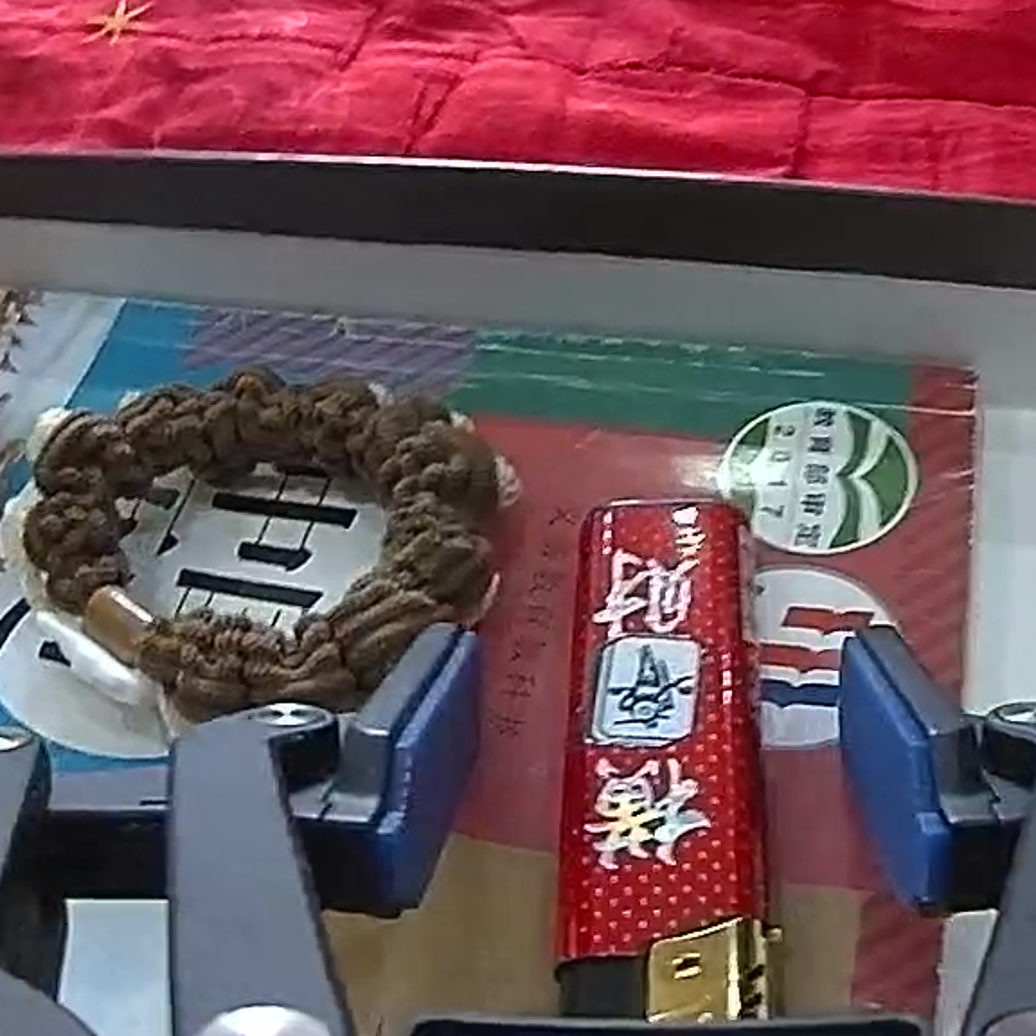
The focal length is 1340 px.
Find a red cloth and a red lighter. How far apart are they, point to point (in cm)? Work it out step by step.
Red cloth: pixel (857, 38), depth ≈ 31.6 cm
Red lighter: pixel (664, 747), depth ≈ 15.7 cm
Difference in the image plane ≈ 12.9 cm
Depth difference = 31.6 − 15.7 = 15.9 cm
Straight-line distance = √(difference in the image plane² + depth difference²) = √(12.9² + 15.9²) = 20.5 cm
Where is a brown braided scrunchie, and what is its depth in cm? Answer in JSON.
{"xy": [258, 538], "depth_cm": 20.0}
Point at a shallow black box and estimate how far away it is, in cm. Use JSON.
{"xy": [490, 205], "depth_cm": 22.0}
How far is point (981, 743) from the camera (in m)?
0.097
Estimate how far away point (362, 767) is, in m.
0.094
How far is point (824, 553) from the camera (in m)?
0.192
